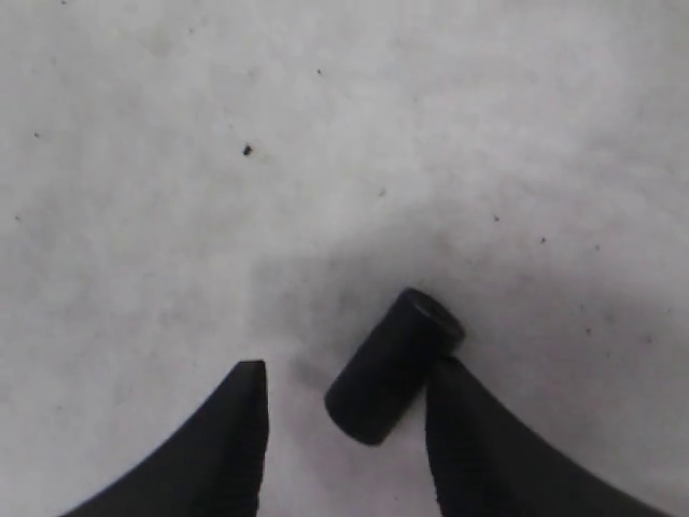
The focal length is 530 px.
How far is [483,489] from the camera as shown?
0.079m

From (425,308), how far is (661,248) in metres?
0.056

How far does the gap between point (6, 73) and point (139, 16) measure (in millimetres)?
40

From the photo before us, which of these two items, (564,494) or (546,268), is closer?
(564,494)

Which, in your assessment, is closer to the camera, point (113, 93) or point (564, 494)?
point (564, 494)

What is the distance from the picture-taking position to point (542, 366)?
130mm

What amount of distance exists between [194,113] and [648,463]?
142 mm

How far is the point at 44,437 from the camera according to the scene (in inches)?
5.98

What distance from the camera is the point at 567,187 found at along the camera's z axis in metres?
0.123

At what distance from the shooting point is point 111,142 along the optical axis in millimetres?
138

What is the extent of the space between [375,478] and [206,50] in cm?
11.8

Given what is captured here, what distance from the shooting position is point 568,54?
0.120 metres

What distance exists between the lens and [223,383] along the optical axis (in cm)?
10.2

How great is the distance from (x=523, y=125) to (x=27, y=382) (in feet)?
0.494

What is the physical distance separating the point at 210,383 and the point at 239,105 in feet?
0.244

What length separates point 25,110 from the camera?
14.0 centimetres

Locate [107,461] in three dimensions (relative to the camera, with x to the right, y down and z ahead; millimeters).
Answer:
(-68, 64, 150)

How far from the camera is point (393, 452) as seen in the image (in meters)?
0.138

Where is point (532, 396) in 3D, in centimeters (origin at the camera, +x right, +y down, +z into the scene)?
(4.6, 4.0, 13.1)

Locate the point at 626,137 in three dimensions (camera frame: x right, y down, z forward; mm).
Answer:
(63, -22, 120)
